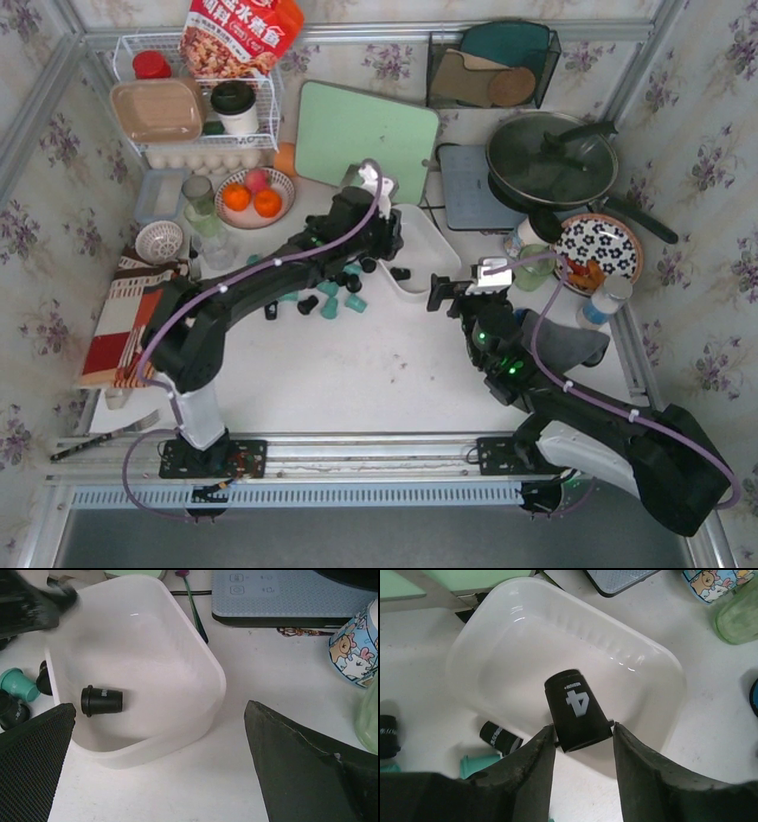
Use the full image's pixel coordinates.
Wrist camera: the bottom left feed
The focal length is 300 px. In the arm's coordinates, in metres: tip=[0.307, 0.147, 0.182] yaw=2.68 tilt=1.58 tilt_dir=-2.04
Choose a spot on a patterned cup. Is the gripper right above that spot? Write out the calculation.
Patterned cup: at (361, 646)
Spot straight below the gripper: (180, 812)
Gap right in the picture ~ 0.190 m
Gap up in the picture ~ 0.128 m
Picture right, in the arm's axes = (cos(yaw), sin(yaw)) = (cos(2.68), sin(2.68)) = (-0.895, 0.445)
Picture up, in the arm's axes = (-sin(yaw), cos(yaw)) = (-0.445, -0.895)
Move = gap right * picture right + gap up * picture up = 0.190 * (-0.895, 0.445) + 0.128 * (-0.445, -0.895) = (-0.227, -0.030) m
Target = tip + move = (0.307, 0.147) + (-0.227, -0.030) = (0.080, 0.117) m
Distance to move = sqrt((-0.227)**2 + (-0.030)**2) = 0.229 m
Lined up (within 0.02 m)? 0.229 >= 0.02, so no
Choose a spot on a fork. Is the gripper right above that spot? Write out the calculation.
Fork: at (188, 596)
Spot straight below the gripper: (180, 812)
Gap right in the picture ~ 0.027 m
Gap up in the picture ~ 0.309 m
Picture right, in the arm's axes = (cos(yaw), sin(yaw)) = (cos(2.68), sin(2.68)) = (-0.895, 0.445)
Picture up, in the arm's axes = (-sin(yaw), cos(yaw)) = (-0.445, -0.895)
Move = gap right * picture right + gap up * picture up = 0.027 * (-0.895, 0.445) + 0.309 * (-0.445, -0.895) = (-0.162, -0.265) m
Target = tip + move = (0.307, 0.147) + (-0.162, -0.265) = (0.145, -0.118) m
Distance to move = sqrt((-0.162)**2 + (-0.265)**2) = 0.311 m
Lined up (within 0.02 m)? 0.311 >= 0.02, so no
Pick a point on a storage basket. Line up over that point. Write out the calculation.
Storage basket: at (211, 673)
Spot straight below the gripper: (180, 812)
Gap right in the picture ~ 0.041 m
Gap up in the picture ~ 0.119 m
Picture right, in the arm's axes = (cos(yaw), sin(yaw)) = (cos(2.68), sin(2.68)) = (-0.895, 0.445)
Picture up, in the arm's axes = (-sin(yaw), cos(yaw)) = (-0.445, -0.895)
Move = gap right * picture right + gap up * picture up = 0.041 * (-0.895, 0.445) + 0.119 * (-0.445, -0.895) = (-0.090, -0.088) m
Target = tip + move = (0.307, 0.147) + (-0.090, -0.088) = (0.217, 0.059) m
Distance to move = sqrt((-0.090)**2 + (-0.088)**2) = 0.126 m
Lined up before moving (within 0.02 m)? 0.126 >= 0.02, so no
